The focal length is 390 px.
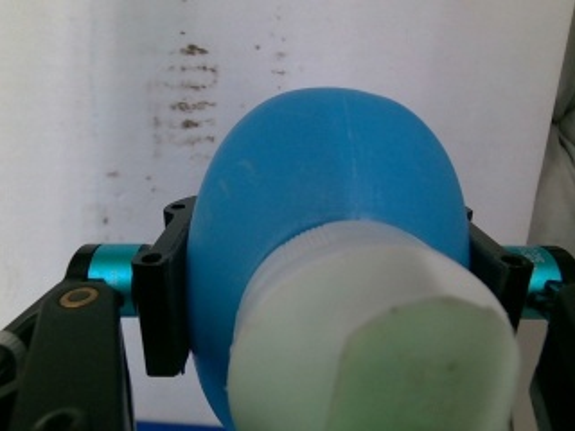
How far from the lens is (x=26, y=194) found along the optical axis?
0.831 feet

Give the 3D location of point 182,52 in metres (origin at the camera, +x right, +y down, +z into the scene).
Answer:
(-0.066, -0.102, 0.243)

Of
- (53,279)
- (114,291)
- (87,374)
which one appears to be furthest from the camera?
(53,279)

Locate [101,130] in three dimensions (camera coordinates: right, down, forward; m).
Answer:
(-0.120, -0.055, 0.249)

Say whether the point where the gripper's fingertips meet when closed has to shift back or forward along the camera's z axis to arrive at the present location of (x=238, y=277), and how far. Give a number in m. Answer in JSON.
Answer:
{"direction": "back", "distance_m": 0.034}

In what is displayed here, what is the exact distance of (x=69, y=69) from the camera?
24.0 centimetres

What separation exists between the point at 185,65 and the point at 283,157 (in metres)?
0.192

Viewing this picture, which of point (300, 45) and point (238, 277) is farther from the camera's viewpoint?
point (300, 45)

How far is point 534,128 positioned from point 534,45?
5.3 cm

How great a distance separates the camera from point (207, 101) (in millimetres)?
250

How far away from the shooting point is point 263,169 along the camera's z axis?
0.083 m

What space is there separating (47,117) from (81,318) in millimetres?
227

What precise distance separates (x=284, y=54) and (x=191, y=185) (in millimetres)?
104

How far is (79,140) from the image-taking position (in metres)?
0.249

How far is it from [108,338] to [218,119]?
207 millimetres

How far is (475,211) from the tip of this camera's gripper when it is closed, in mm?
204

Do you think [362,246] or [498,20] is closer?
[362,246]

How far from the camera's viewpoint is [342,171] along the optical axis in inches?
3.20

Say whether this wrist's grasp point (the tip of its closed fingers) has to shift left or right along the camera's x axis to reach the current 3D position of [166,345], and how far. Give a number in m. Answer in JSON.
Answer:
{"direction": "left", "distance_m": 0.033}

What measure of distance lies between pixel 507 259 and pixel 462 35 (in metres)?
0.216

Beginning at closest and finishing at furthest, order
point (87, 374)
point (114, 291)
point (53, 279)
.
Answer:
point (87, 374) < point (114, 291) < point (53, 279)

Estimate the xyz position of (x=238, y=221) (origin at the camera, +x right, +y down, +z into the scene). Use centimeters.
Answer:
(-1.0, 0.1, 8.2)

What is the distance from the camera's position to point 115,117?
0.812ft

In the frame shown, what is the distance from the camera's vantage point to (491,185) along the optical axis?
273mm

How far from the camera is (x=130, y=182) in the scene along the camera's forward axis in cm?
25.6

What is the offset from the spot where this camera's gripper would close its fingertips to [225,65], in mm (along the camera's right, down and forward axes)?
(-46, -103, 133)

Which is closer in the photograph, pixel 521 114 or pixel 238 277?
pixel 238 277
